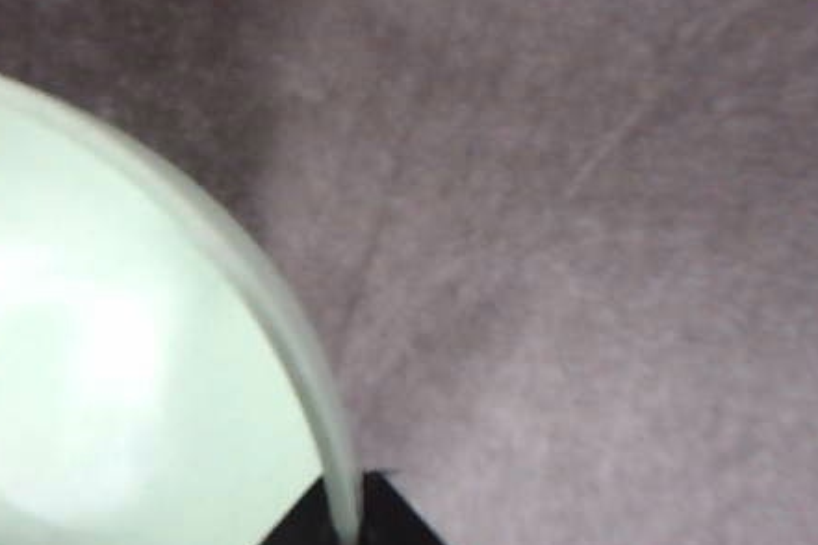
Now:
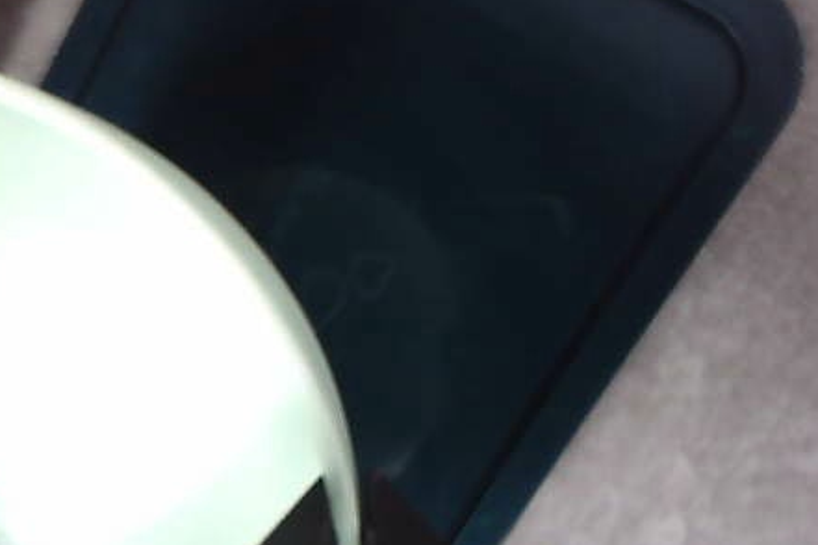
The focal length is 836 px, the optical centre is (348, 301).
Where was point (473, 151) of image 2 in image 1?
out of view
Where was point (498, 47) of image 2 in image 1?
out of view
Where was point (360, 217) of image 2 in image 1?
out of view
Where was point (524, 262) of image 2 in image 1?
out of view
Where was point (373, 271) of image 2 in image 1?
out of view
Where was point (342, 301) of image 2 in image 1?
out of view
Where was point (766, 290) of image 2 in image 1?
out of view
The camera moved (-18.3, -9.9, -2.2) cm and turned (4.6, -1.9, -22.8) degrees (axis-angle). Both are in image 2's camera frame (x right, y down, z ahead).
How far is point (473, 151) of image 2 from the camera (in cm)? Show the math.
In image 1: out of view, so can't triangulate
Depth by eye ≈ 19.6 cm
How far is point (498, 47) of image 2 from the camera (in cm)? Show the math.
In image 1: out of view, so can't triangulate
Depth by eye ≈ 19.3 cm
